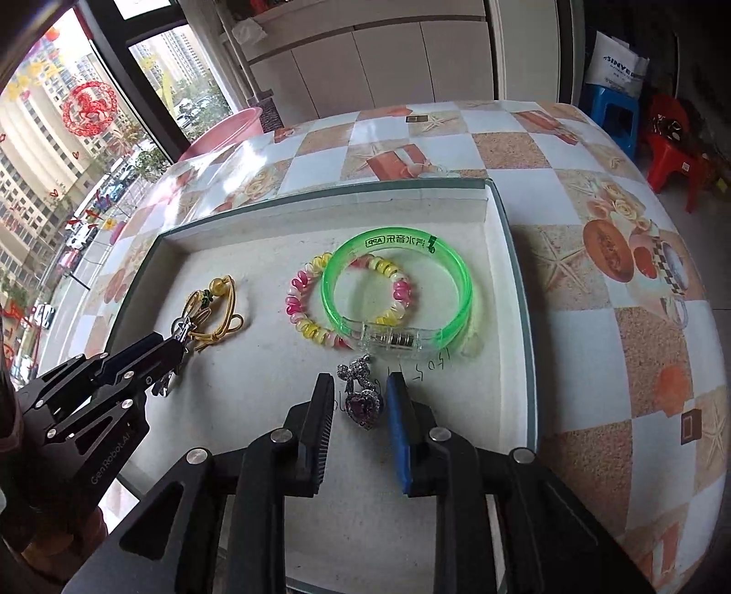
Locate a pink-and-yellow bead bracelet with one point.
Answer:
(311, 311)

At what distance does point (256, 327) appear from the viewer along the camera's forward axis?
16.9 centimetres

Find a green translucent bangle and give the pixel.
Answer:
(398, 283)

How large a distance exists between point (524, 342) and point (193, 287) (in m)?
0.24

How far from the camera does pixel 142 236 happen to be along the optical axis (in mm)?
300

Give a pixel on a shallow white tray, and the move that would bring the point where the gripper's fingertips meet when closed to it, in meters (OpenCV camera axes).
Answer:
(491, 238), offset (0.078, -0.080, 0.019)

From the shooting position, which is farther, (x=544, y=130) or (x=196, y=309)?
(x=544, y=130)

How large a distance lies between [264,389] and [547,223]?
21.1cm

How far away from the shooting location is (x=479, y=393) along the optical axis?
120 millimetres

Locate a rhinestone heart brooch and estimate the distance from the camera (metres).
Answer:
[363, 402], 0.123 metres

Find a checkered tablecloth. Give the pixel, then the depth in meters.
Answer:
(594, 320), 0.117 meters

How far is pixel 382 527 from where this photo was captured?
100 millimetres

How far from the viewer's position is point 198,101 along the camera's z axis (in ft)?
2.99

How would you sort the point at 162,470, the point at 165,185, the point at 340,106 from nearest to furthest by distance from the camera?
the point at 162,470 < the point at 165,185 < the point at 340,106

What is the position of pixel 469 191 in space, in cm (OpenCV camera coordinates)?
(6.7, -7.2, 14.8)

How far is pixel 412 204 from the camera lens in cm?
16.6

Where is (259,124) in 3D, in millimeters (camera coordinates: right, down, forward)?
(-356, -680, 807)

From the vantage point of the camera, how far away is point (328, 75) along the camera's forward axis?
0.94 meters

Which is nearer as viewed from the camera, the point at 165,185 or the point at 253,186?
the point at 253,186

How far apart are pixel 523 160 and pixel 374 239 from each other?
16.5 cm

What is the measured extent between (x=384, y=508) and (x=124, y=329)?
9.67 inches

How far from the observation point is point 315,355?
14.9 centimetres
